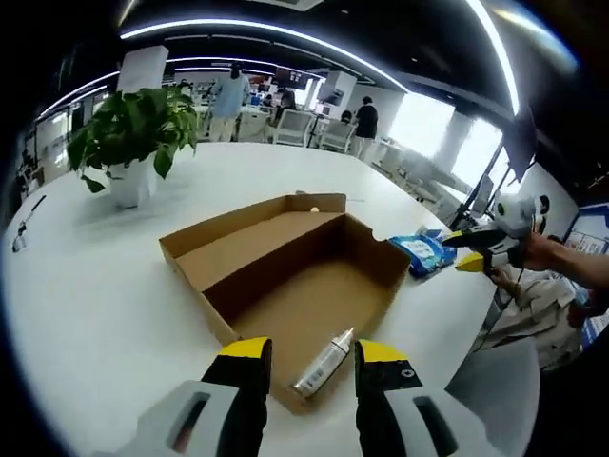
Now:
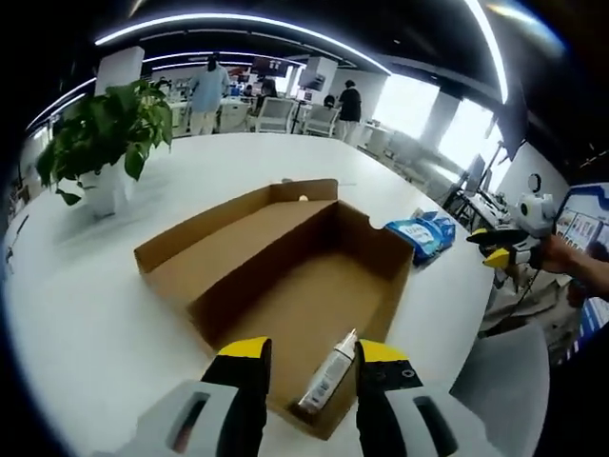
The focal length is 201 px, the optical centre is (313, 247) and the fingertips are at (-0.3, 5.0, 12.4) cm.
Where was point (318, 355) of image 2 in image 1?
[316, 348]
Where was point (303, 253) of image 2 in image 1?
[309, 259]
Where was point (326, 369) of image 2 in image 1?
[323, 359]
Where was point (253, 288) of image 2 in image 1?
[263, 285]
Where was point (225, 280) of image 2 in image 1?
[238, 274]
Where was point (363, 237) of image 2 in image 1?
[363, 247]
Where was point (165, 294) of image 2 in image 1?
[188, 278]
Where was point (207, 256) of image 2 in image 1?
[227, 252]
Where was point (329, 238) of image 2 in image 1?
[335, 247]
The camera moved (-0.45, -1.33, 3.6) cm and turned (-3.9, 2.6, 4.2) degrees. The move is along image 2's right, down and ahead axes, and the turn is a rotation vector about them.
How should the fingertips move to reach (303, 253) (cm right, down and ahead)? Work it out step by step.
Match in image 1: (309, 259)
Lens distortion: small
With the camera's turn undone = (309, 259) rotated by (3.9, -2.6, -4.2) degrees = (300, 246)
Disparity in y = 246 − 253 = -7 px, too small to triangulate
Depth by eye ≈ 32.5 cm
Right of the camera = (x − centre x) × depth ÷ focal length = (303 − 313) × 32.5 ÷ 201 = -1.6 cm
Down from the camera = (y − centre y) × depth ÷ focal length = (253 − 247) × 32.5 ÷ 201 = 1.0 cm
From the fingertips = (right, down, depth) − fingertips = (-1.6, 1.0, 32.5) − (-0.3, 5.0, 12.4) = (-1.3, -4.0, 20.1) cm
Between the fingers? no
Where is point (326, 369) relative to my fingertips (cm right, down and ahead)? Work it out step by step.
Match in image 1: (323, 359)
Lens distortion: too large to triangulate
Depth by eye ≈ 18.3 cm
Right of the camera ≈ 1.4 cm
Down from the camera ≈ 12.9 cm
From the fingertips = (right, down, depth) − fingertips = (1.4, 12.9, 18.3) − (-0.3, 5.0, 12.4) = (1.7, 7.9, 5.9) cm
Between the fingers? no
